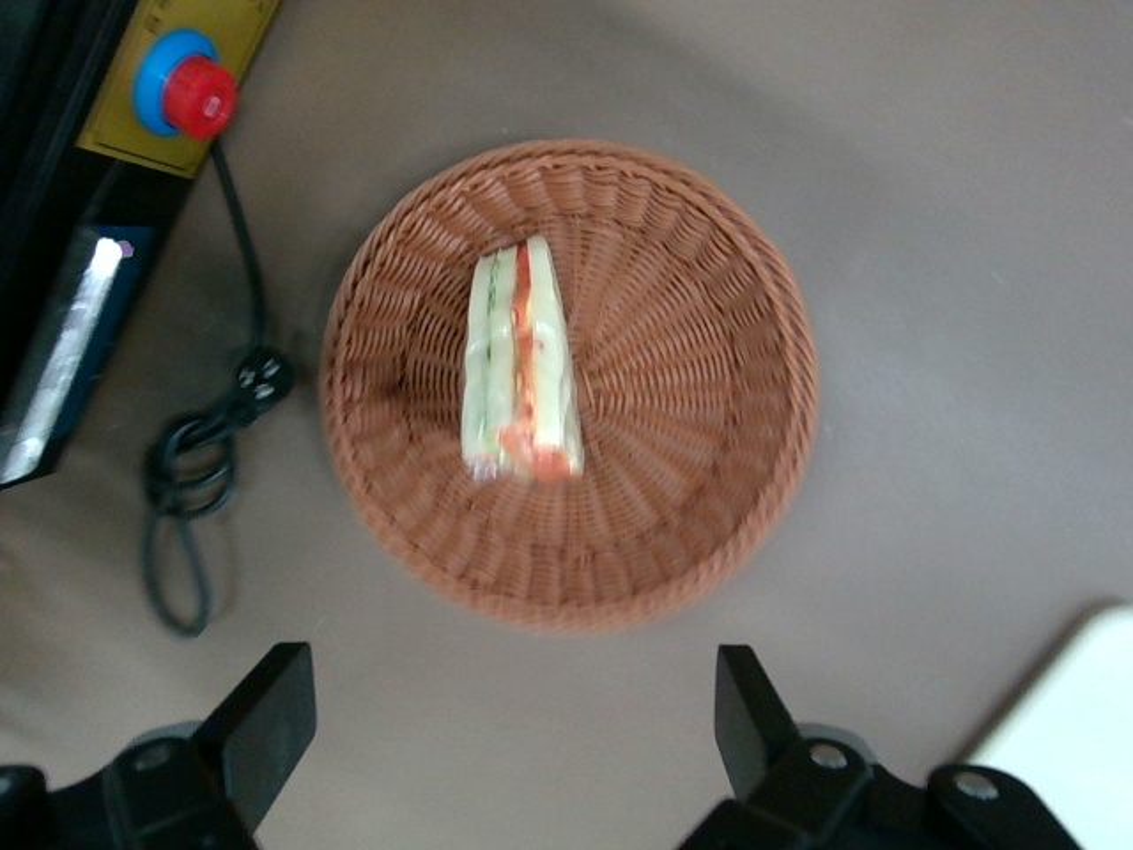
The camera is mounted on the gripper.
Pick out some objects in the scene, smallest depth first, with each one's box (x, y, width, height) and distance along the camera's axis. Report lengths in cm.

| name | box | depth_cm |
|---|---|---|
| wrapped sandwich | [462, 236, 120, 244] | 33.9 |
| emergency stop button box | [76, 0, 202, 179] | 37.8 |
| brown wicker basket | [320, 140, 496, 490] | 43.6 |
| black coiled cable | [142, 140, 152, 498] | 47.6 |
| white rectangular object | [967, 606, 166, 244] | 49.0 |

